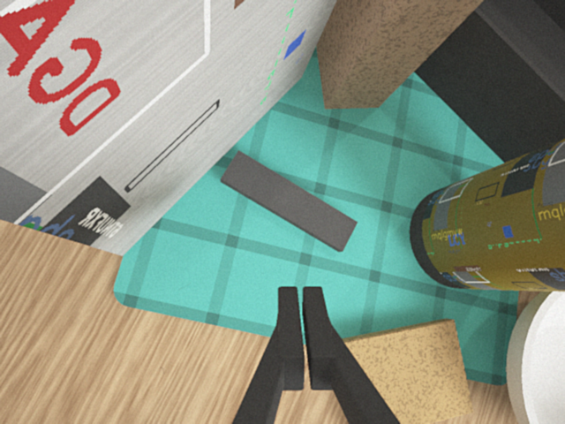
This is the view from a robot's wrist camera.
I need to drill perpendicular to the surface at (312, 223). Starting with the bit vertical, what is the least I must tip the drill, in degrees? 0°
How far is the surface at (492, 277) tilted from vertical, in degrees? 0°
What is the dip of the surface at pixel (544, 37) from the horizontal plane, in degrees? 0°
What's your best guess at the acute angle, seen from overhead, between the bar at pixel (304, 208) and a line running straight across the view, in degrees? 29°
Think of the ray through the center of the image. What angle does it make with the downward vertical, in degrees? 15°
